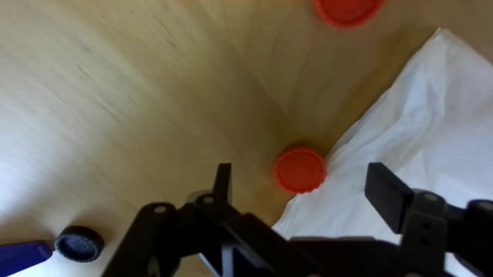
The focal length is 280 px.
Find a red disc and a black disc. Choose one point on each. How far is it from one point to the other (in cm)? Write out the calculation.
Red disc: pixel (300, 169), depth ≈ 17.4 cm
Black disc: pixel (79, 244), depth ≈ 20.6 cm
Offset across the image ≈ 16.5 cm
Depth offset = 20.6 - 17.4 = 3.2 cm
Distance = √(offset across the image² + depth offset²) = √(16.5² + 3.2²) = 16.8 cm
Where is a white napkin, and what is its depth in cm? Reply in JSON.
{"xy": [442, 134], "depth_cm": 16.8}
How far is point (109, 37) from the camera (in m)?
0.139
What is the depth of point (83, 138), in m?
0.168
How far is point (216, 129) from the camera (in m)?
0.166
